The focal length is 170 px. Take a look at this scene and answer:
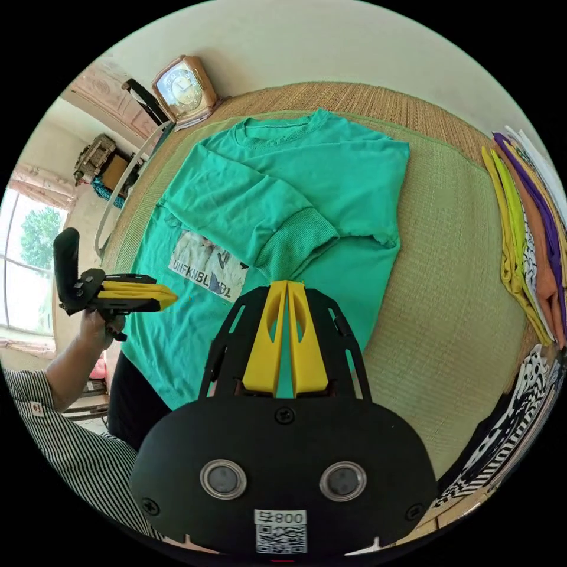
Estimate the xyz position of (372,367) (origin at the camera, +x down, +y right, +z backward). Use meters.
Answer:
(0.111, 0.121, -0.201)

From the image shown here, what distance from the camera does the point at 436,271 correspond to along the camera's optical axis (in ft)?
0.614

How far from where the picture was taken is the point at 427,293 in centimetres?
19.0

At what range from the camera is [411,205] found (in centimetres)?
20.6

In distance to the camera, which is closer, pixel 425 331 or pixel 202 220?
pixel 425 331

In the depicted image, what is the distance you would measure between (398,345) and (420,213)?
0.685 feet

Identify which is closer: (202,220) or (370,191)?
(370,191)

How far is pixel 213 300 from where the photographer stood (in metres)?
0.285

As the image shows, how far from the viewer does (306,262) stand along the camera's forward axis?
242 mm

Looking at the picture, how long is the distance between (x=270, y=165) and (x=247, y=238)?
0.551 feet

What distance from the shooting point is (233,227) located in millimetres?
287

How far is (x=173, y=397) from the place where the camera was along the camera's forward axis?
284mm

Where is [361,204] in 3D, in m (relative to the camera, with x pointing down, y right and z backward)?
(-0.126, 0.113, -0.220)

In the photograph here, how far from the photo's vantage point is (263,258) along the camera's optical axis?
0.258 meters

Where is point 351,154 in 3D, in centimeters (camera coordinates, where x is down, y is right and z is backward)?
(-24.1, 11.7, -23.0)

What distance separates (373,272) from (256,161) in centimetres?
32.3

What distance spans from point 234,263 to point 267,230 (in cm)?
8.2

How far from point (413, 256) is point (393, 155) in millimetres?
189

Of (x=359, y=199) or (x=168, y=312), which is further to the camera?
(x=168, y=312)

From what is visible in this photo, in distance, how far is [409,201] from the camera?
207mm

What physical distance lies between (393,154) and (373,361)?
349mm
